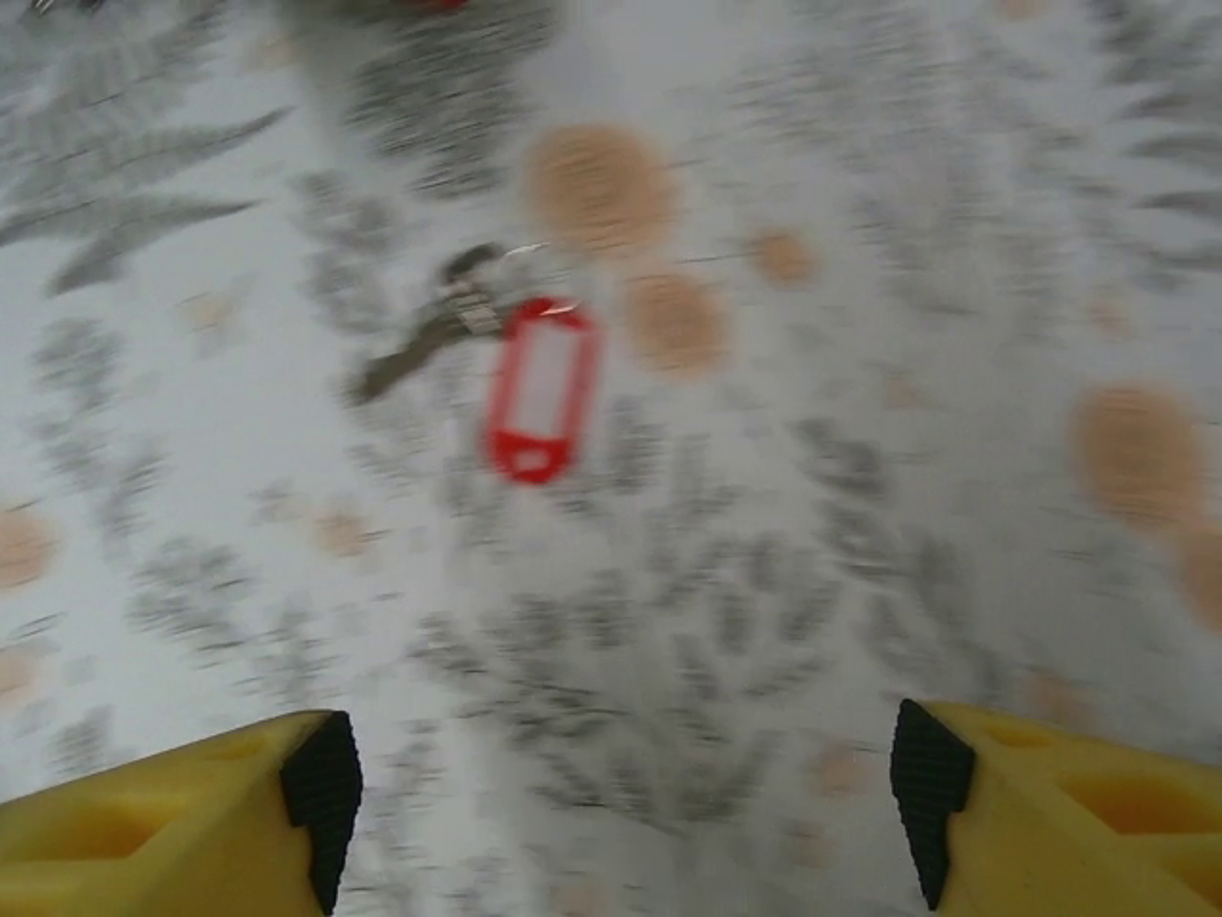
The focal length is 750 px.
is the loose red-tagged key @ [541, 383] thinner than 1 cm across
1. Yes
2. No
2. No

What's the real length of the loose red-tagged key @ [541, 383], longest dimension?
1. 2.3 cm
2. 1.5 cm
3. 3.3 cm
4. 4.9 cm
4. 4.9 cm

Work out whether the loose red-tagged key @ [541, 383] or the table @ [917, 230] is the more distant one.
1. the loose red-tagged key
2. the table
2. the table

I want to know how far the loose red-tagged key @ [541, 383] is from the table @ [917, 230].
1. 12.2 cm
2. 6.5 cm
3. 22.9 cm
1. 12.2 cm

